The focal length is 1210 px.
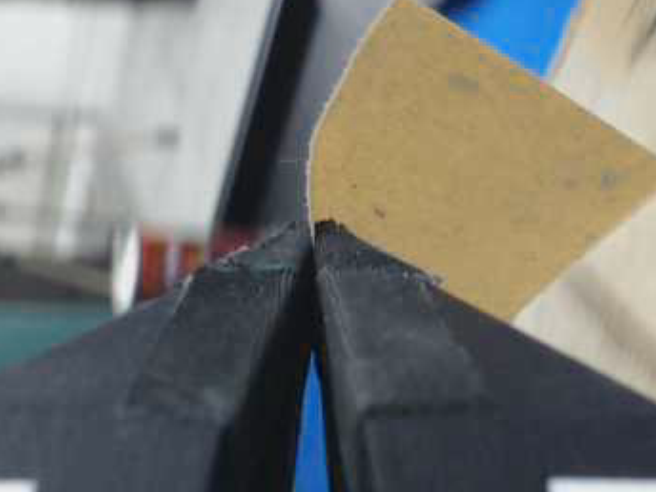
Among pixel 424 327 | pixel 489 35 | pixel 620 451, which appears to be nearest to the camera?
pixel 620 451

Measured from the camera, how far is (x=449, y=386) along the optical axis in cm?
8.2

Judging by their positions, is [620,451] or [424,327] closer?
[620,451]

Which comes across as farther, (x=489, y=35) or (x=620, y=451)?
(x=489, y=35)

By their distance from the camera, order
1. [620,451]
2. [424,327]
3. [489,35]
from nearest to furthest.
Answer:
[620,451] < [424,327] < [489,35]

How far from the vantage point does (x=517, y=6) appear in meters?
0.476

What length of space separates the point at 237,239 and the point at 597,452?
0.665 metres

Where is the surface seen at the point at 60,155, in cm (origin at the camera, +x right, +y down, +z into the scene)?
(-87.3, -29.5, 393.5)

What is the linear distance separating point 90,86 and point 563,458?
13.170 feet

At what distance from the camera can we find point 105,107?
3.980 meters

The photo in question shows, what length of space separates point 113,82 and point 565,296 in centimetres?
382.3

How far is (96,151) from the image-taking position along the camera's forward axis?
400.5 centimetres

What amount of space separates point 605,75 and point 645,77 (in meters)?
0.013

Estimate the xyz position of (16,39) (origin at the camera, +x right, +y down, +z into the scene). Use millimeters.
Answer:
(-1006, -668, 3884)

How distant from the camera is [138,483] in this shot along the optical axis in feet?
0.226

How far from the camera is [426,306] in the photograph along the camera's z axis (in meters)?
0.106

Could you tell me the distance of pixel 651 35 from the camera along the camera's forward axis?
9.72 inches

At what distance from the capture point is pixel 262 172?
0.773 metres

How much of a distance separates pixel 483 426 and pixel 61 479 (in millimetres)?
25

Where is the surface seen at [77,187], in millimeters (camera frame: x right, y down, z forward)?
(-820, -190, 3955)

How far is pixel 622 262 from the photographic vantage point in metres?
0.247
